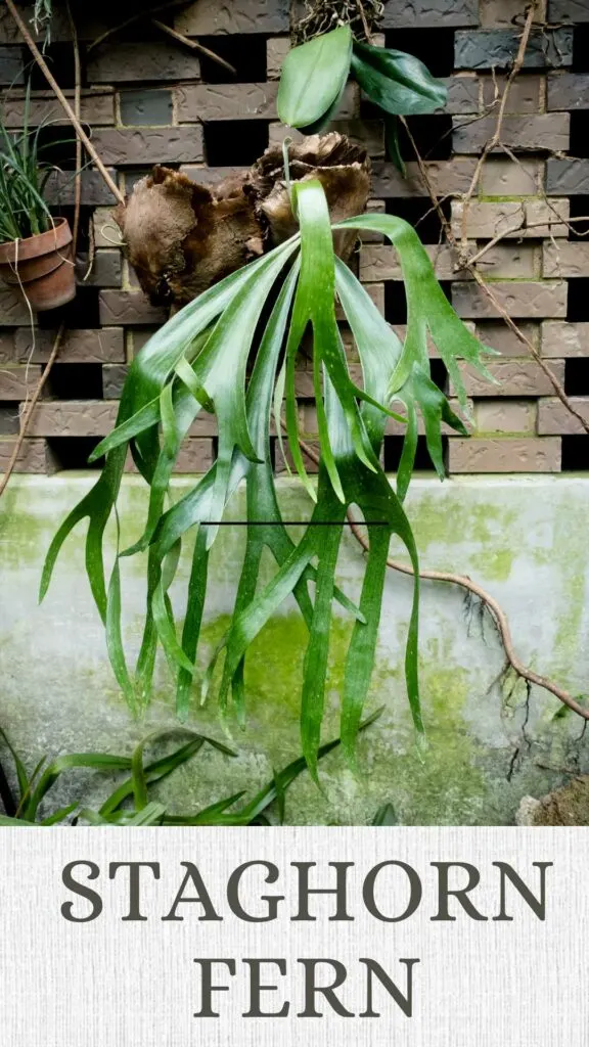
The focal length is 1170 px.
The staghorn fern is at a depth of 1.92 metres.
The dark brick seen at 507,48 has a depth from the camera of 2.11 metres.
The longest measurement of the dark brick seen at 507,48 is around 0.21 metres.
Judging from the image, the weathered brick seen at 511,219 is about 0.21 metres long.
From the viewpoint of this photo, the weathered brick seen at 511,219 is 2.15 metres away.
